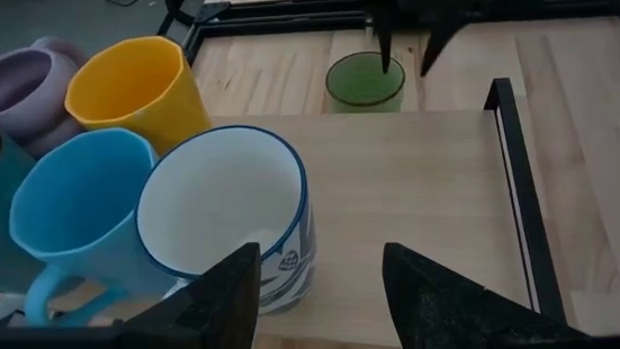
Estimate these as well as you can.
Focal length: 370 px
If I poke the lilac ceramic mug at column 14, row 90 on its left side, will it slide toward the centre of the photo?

Yes

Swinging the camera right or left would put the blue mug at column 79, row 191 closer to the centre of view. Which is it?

Left

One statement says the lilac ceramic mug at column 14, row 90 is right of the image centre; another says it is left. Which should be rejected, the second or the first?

The first

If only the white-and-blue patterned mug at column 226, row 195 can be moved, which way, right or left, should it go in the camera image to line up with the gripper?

Right

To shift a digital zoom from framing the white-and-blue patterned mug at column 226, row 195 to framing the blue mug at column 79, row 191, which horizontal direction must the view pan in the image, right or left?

Left

